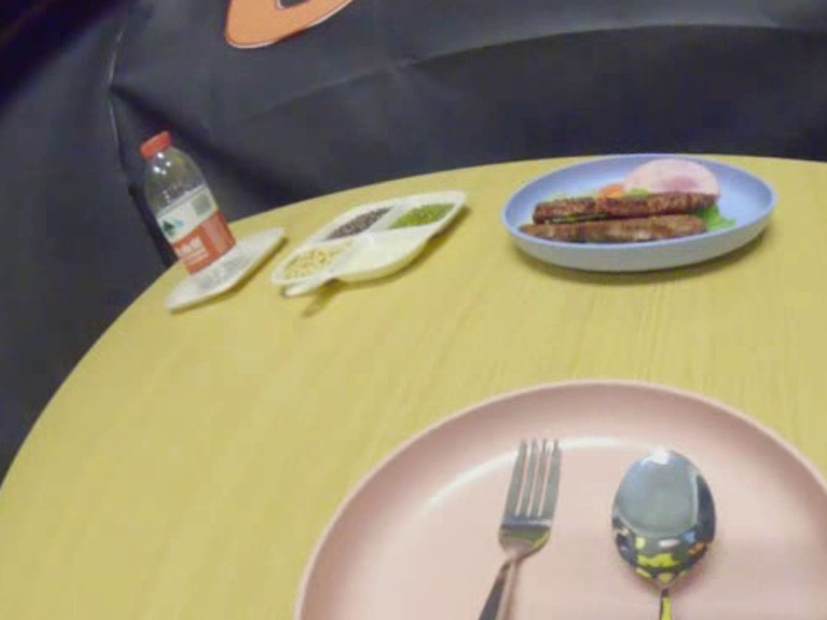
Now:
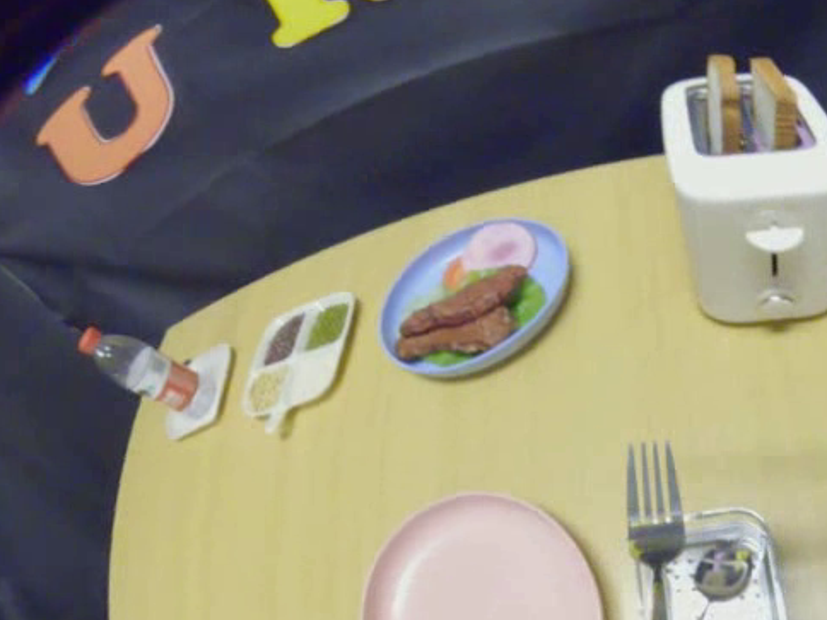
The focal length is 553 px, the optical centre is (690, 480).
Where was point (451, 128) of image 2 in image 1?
[625, 90]
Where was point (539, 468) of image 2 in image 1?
[714, 395]
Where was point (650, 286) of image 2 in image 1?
out of view
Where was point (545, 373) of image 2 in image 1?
[726, 294]
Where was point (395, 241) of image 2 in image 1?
[523, 169]
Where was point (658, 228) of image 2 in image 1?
out of view
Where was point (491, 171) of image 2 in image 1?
[646, 150]
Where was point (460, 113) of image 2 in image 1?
[641, 77]
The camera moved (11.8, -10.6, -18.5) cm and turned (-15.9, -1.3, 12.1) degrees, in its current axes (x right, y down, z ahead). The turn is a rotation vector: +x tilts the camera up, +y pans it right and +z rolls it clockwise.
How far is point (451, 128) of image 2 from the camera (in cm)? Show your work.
In image 1: (625, 90)
Lens distortion: too large to triangulate
Depth ~ 52.9 cm
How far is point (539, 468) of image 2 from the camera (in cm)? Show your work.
In image 1: (714, 395)
Lens distortion: too large to triangulate
Depth ~ 42.2 cm
